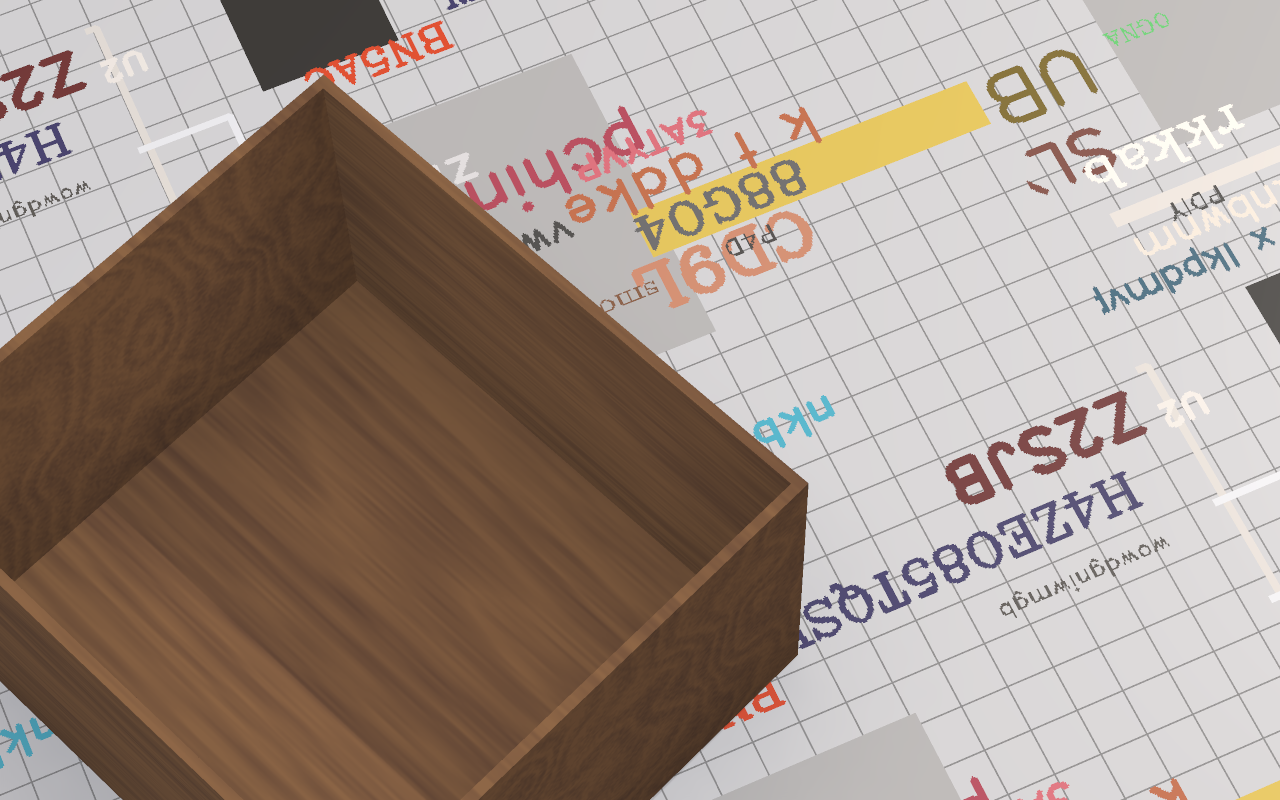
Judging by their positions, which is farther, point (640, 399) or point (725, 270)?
point (725, 270)

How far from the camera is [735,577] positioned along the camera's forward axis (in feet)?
2.211

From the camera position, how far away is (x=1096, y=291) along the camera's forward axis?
0.783 m

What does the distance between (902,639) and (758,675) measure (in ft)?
0.114

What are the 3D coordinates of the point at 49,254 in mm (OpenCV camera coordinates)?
(-133, -33, 791)

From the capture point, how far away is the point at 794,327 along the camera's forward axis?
0.780 m

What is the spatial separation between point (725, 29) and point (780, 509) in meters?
0.183

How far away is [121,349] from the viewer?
28.34 inches

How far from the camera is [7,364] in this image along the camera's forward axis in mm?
688

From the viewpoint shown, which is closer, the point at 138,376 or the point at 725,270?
the point at 138,376

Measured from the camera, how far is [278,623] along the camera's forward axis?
2.446 feet

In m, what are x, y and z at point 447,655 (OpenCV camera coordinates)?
(-0.041, 0.054, 0.742)

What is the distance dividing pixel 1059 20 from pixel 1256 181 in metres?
0.061

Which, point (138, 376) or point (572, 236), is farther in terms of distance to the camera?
point (572, 236)

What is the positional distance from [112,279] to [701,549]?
0.135m

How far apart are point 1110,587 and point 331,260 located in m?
0.182

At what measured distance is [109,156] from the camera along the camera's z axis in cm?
80.3

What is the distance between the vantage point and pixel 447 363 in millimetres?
774

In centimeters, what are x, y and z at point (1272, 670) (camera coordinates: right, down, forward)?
(13.3, 5.7, 74.0)

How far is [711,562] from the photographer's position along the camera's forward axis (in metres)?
0.663

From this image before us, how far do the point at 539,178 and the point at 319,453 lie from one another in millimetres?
85
